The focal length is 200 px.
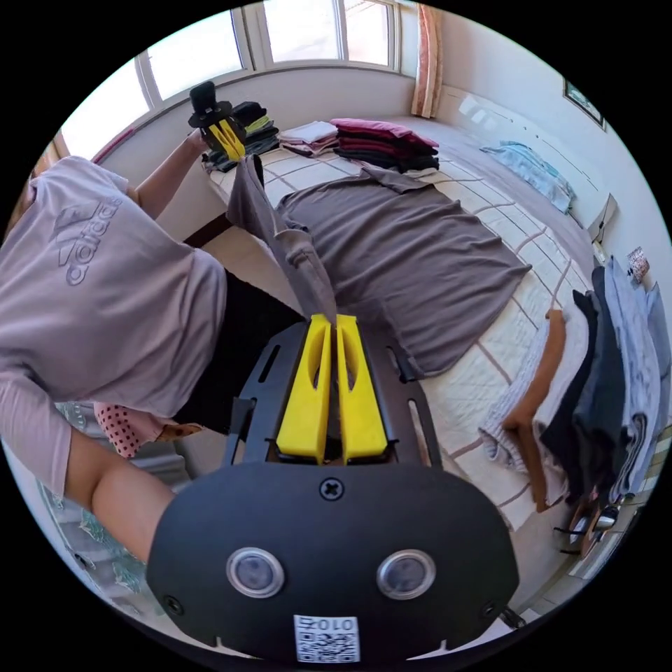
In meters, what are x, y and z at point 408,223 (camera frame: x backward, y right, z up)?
(-0.401, 0.173, 0.284)

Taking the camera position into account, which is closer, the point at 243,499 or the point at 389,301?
the point at 243,499

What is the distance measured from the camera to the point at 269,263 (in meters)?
1.120

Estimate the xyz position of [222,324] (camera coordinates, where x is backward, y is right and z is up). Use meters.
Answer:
(-0.372, -0.238, 0.038)

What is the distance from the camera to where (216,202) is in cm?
103.9

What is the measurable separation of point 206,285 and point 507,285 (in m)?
0.670

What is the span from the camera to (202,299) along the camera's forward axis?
0.326m

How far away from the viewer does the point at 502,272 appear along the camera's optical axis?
0.360m

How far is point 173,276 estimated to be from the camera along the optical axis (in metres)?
0.269

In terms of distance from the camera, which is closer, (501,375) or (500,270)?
(501,375)

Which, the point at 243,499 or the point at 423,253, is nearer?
the point at 243,499

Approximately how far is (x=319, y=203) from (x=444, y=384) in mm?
508

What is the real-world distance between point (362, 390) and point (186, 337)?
1.175 feet

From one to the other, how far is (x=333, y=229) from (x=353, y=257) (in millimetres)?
95

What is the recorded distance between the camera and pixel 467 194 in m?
0.475

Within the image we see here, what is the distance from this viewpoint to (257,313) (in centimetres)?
39.6

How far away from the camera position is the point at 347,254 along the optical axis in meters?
0.381

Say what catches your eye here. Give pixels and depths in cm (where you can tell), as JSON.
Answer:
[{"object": "shirt", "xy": [399, 245], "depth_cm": 37.6}, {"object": "window", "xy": [302, 29]}]
